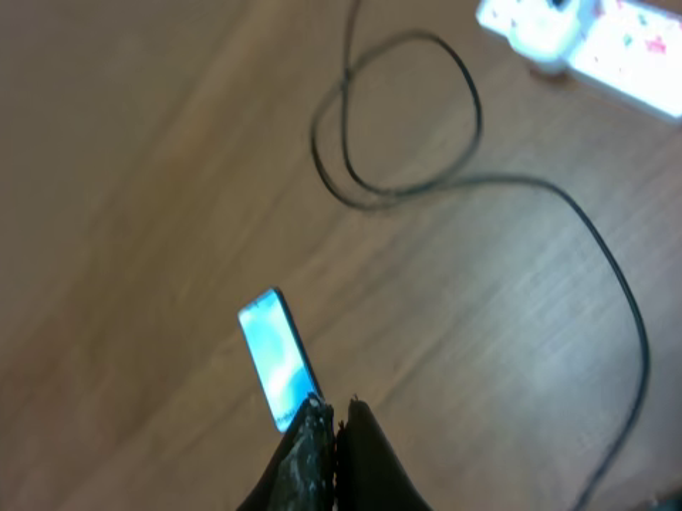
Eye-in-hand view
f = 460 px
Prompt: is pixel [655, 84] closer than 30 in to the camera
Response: yes

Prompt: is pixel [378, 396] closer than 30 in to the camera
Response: yes

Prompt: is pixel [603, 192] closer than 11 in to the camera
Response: no

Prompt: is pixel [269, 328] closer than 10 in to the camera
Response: no

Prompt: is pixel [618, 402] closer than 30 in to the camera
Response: yes

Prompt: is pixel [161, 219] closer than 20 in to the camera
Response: no

